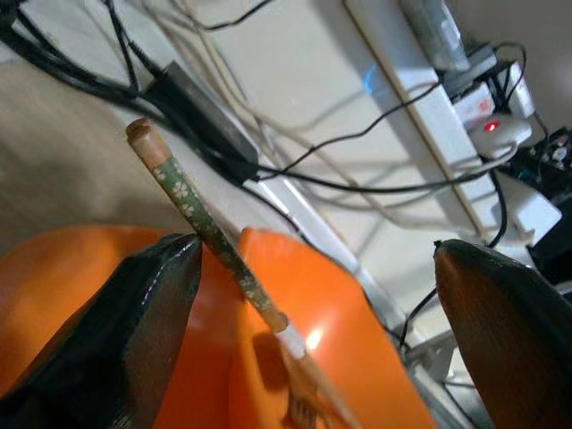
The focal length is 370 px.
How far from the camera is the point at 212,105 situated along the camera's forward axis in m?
0.378

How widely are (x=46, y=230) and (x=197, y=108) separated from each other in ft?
0.722

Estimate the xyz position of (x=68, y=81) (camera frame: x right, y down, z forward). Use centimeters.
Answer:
(-14.7, -9.0, 24.1)

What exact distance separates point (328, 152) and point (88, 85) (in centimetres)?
26.0

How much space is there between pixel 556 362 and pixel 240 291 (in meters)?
0.090

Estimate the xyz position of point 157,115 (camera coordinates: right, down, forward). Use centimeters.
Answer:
(-11.6, -9.0, 32.3)

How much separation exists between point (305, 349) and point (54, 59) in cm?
24.1

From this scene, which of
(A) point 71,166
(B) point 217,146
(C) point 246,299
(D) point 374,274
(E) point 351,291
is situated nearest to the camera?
(C) point 246,299

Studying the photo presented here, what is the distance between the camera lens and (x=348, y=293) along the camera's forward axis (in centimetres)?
27.8

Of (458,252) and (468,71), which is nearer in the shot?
(458,252)

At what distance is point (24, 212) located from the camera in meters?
0.153

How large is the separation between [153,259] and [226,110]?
0.343 metres

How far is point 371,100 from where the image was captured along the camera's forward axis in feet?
1.350

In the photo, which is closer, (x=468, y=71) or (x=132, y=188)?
(x=132, y=188)

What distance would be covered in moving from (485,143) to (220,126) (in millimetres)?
325

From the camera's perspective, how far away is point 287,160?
42.6 cm

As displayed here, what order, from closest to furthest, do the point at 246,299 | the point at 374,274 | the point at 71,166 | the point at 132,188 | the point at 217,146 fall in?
the point at 246,299, the point at 71,166, the point at 132,188, the point at 217,146, the point at 374,274

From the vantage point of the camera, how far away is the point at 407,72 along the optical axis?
379 millimetres

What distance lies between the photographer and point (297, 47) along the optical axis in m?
0.381

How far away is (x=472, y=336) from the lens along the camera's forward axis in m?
0.083

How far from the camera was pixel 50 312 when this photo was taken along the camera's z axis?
0.123 m

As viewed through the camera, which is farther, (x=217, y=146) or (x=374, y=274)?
(x=374, y=274)

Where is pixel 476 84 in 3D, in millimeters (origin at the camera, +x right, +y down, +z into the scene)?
(239, -167, 458)
